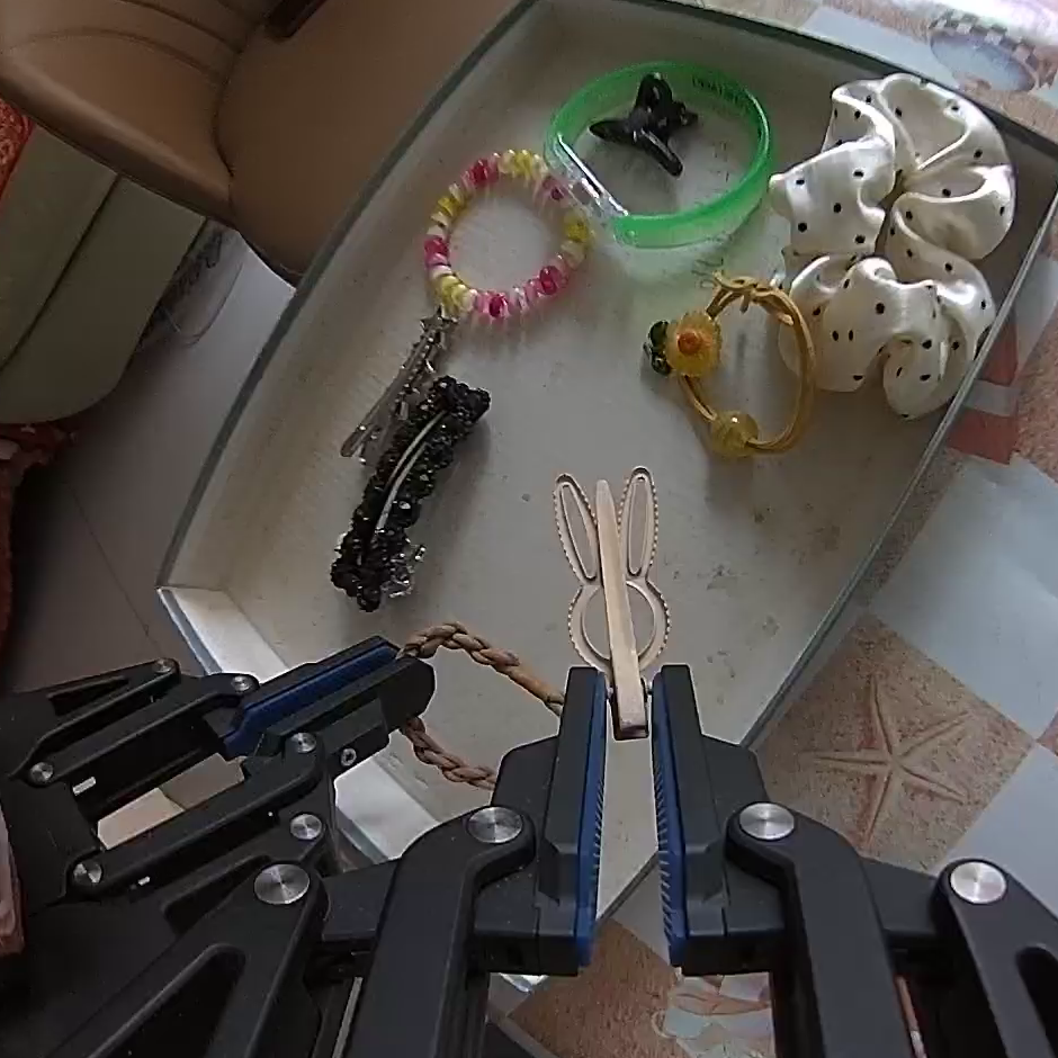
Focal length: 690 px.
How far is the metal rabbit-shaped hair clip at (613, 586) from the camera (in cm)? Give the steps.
Physical size ≈ 4.9 cm
Edges: (603, 481), (629, 738)
Size in the image = √((629 − 603)² + (738 − 481)²) = 258 px
Depth = focal length × physical size ÷ size in the image = 690 × 4.9 ÷ 258 = 13.1 cm
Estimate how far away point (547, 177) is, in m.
0.223
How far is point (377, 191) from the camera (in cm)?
22.5
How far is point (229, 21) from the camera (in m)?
0.535
